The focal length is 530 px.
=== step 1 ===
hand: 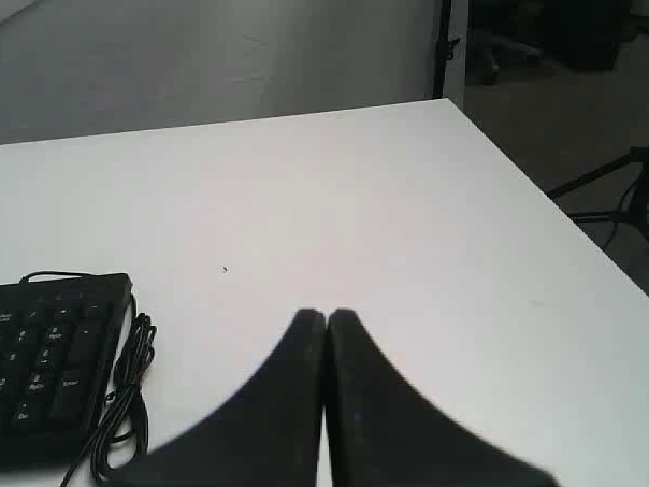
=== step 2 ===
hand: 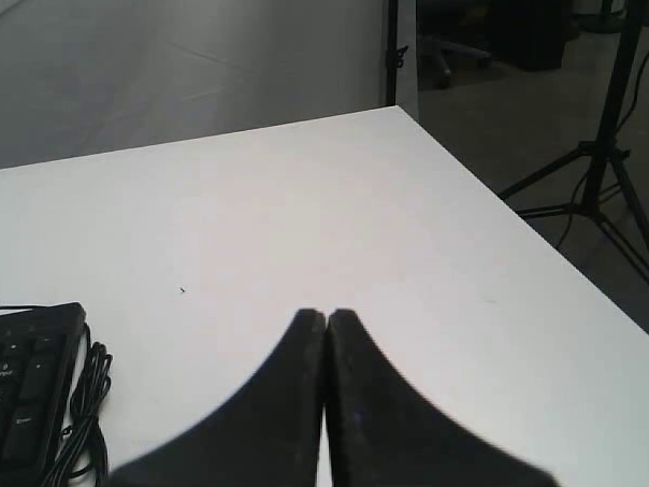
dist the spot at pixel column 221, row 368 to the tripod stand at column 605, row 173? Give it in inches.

46.5in.

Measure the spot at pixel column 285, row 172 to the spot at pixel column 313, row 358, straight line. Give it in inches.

18.0in.

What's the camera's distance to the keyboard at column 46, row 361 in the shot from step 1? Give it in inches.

11.7in.

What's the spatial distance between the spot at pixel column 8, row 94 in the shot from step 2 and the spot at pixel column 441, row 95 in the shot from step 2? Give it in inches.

77.9in.

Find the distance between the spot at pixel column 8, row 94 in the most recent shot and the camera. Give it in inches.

35.3in.

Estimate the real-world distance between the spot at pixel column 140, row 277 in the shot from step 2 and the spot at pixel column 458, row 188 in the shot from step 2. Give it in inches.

11.3in.

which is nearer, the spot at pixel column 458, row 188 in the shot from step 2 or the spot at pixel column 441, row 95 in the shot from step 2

The spot at pixel column 458, row 188 in the shot from step 2.

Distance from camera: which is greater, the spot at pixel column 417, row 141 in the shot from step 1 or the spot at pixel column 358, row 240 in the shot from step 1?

The spot at pixel column 417, row 141 in the shot from step 1.

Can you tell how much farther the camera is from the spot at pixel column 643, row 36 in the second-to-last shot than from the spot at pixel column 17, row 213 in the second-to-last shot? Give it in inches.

100.4in.

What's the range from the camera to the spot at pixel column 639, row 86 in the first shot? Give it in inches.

94.4in.

